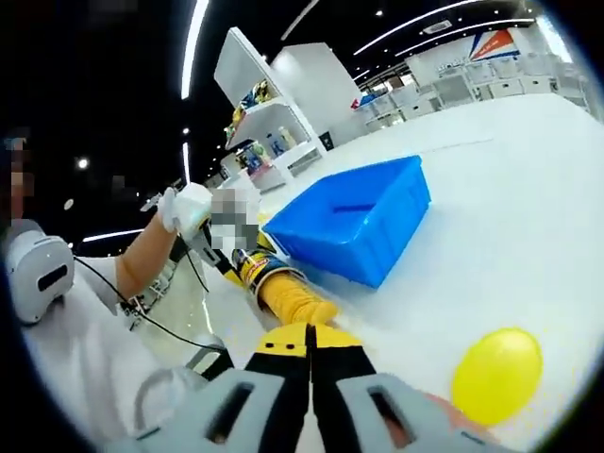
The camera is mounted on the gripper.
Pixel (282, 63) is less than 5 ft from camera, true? no
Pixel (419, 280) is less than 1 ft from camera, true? yes
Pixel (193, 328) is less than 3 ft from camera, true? no
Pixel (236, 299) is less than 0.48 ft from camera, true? no
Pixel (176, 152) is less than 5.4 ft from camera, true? no
